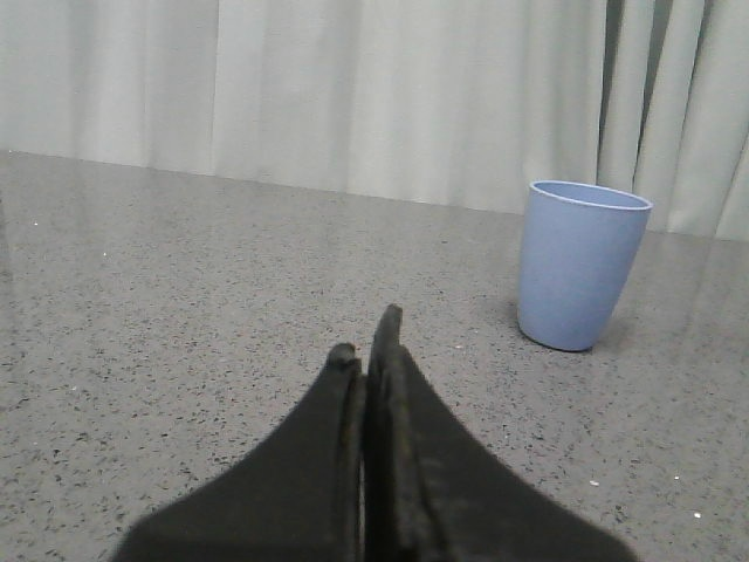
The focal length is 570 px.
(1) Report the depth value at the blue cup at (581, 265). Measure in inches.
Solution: 14.4 inches
